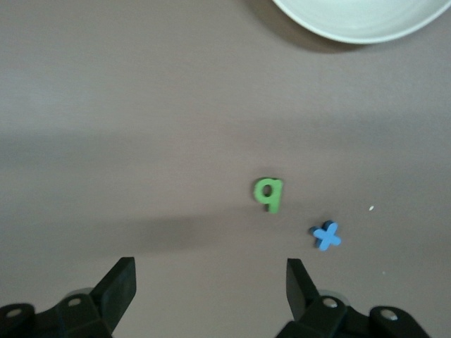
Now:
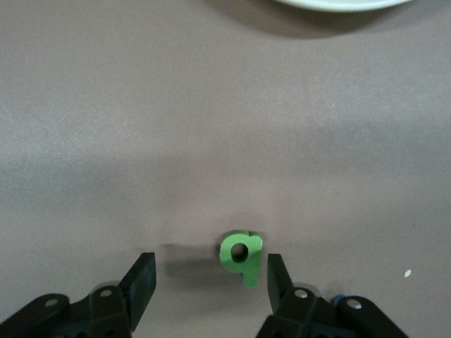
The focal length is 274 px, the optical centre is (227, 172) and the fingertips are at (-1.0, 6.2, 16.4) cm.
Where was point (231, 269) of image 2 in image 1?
[261, 201]
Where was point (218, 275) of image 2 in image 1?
[251, 205]
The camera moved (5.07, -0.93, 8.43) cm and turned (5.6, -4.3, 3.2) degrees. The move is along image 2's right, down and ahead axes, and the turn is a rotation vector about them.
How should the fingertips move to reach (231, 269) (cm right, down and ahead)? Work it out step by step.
Same point in image 1: (261, 201)
Lens distortion: small
With the camera's turn undone = (261, 201) rotated by (-5.6, 4.3, -3.2) degrees = (285, 226)
Disparity in x = 285 - 231 = 54 px
Pixels from centre = 285 - 227 = 58 px
Depth = (focal length * move right - pixels from centre * move ahead) / disparity = (274 * 5.07 - 58 * 8.43) / 54 = (1389.18 - 488.94) / 54 = 900.24 / 54 = 16.7 cm
Right of the camera = (x - centre x) * depth / focal length = (231 - 227) * 16.7 / 274 = 0.2 cm
Down from the camera = (y - centre y) * depth / focal length = (269 - 172) * 16.7 / 274 = 5.9 cm
Offset = (right, down, depth) - fingertips = (0.2, 5.9, 16.7) - (-1.0, 6.2, 16.4) = (1.2, -0.3, 0.3) cm
Would the fingertips close on that exact spot? yes
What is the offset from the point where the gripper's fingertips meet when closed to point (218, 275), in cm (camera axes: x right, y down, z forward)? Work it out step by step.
Same point in image 1: (251, 205)
Lens distortion: small
With the camera's turn undone = (251, 205) rotated by (-5.6, 4.3, -3.2) degrees = (275, 231)
Disparity in x = 275 - 218 = 57 px
Pixels from centre = 275 - 227 = 48 px
Depth = (focal length * move right - pixels from centre * move ahead) / disparity = (274 * 5.07 - 48 * 8.43) / 57 = (1389.18 - 404.64) / 57 = 984.54 / 57 = 17.3 cm
Right of the camera = (x - centre x) * depth / focal length = (218 - 227) * 17.3 / 274 = -0.6 cm
Down from the camera = (y - centre y) * depth / focal length = (275 - 172) * 17.3 / 274 = 6.5 cm
Offset = (right, down, depth) - fingertips = (-0.6, 6.5, 17.3) - (-1.0, 6.2, 16.4) = (0.4, 0.3, 0.9) cm
Would the fingertips close on that exact spot? maybe
